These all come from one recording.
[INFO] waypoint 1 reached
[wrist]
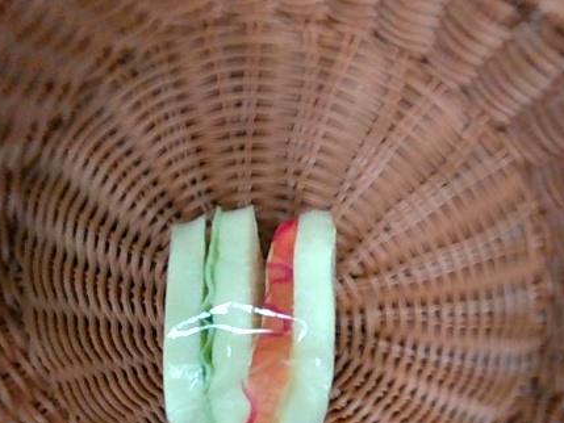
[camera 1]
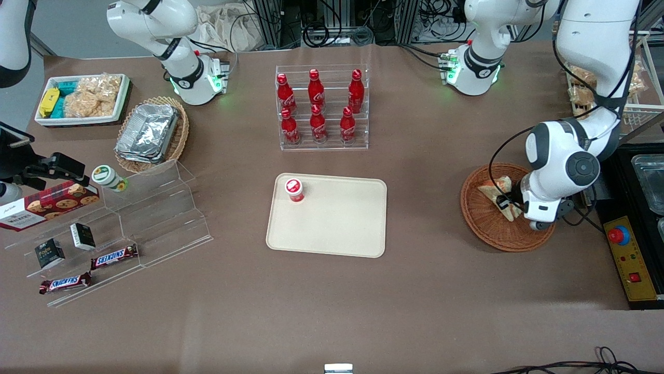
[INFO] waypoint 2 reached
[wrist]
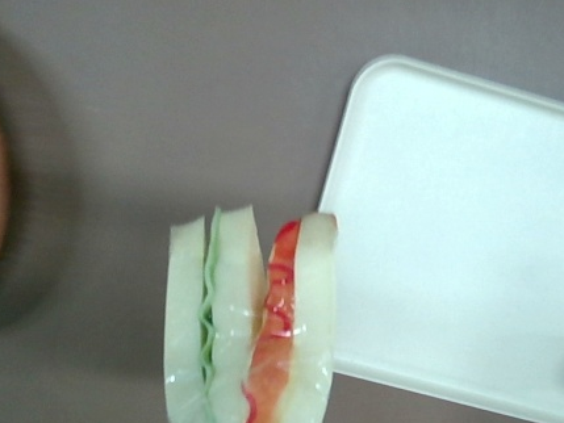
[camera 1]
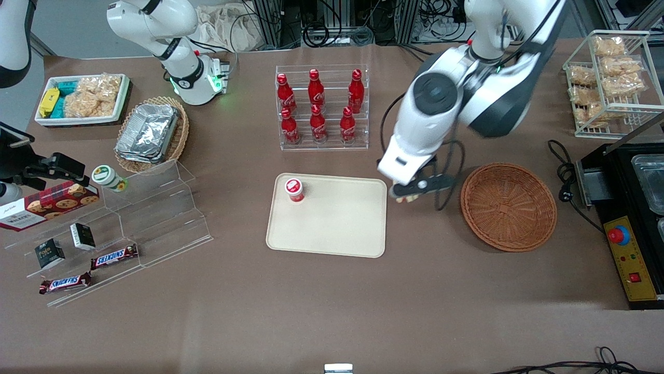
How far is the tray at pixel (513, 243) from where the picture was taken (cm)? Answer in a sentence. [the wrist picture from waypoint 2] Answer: The estimated depth of the tray at pixel (513, 243) from the camera is 40.9 cm.
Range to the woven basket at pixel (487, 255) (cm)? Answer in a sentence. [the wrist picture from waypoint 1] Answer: The camera is separated from the woven basket at pixel (487, 255) by 18.2 cm.
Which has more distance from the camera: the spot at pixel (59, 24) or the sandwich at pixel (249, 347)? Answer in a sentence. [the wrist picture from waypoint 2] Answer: Of the sandwich at pixel (249, 347) and the spot at pixel (59, 24), the one sitting further away is the spot at pixel (59, 24).
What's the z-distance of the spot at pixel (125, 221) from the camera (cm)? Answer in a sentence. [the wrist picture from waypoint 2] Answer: The z-distance from the camera to the spot at pixel (125, 221) is 43.9 cm.
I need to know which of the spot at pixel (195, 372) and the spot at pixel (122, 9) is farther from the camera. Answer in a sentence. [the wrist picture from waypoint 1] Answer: Between the spot at pixel (195, 372) and the spot at pixel (122, 9), the one lying at greater depth is the spot at pixel (122, 9).
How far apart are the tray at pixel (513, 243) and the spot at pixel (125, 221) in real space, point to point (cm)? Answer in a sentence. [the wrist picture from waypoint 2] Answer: The estimated distance from the spot at pixel (125, 221) to the tray at pixel (513, 243) is 32.5 cm.
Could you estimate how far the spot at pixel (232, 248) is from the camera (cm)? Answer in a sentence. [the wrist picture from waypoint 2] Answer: The depth of the spot at pixel (232, 248) is 15.0 cm.
